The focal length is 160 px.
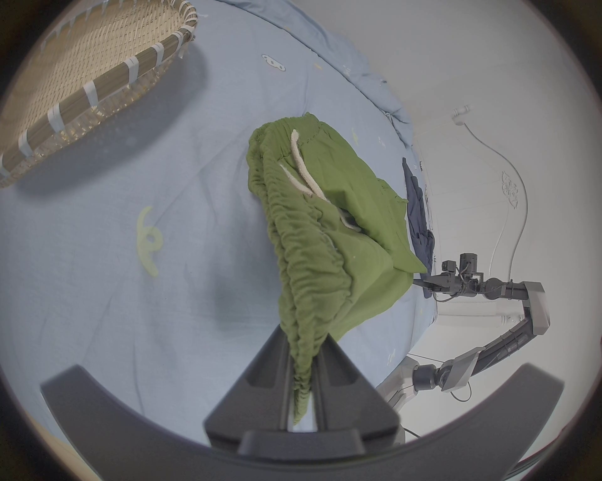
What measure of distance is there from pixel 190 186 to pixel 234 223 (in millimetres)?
52

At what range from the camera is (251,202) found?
0.157m

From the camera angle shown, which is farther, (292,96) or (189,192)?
(292,96)

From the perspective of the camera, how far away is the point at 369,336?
267 millimetres

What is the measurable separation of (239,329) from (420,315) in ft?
2.310

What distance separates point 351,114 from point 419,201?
525mm

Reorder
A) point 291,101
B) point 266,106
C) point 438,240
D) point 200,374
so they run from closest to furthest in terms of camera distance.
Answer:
point 200,374 → point 266,106 → point 291,101 → point 438,240

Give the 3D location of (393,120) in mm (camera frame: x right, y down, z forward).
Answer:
(467, -611, 637)

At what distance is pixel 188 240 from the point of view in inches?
4.61

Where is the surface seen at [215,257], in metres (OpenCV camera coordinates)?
(-0.074, 0.015, 0.130)

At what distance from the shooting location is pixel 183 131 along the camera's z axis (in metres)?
0.115

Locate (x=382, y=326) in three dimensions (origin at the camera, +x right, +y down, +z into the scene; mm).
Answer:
(176, 186, 305)

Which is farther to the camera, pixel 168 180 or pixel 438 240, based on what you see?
pixel 438 240

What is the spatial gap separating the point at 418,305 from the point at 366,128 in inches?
24.96

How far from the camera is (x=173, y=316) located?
10.1cm

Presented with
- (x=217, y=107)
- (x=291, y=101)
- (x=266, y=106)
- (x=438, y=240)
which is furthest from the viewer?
(x=438, y=240)

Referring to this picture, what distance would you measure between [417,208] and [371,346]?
0.589 meters

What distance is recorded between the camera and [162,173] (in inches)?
4.12

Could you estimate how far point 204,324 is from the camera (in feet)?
0.378

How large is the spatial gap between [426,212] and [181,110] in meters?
1.082

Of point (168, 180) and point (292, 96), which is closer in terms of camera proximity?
point (168, 180)

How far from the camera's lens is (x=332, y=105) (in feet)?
0.962

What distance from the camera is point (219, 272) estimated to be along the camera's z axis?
0.427 feet
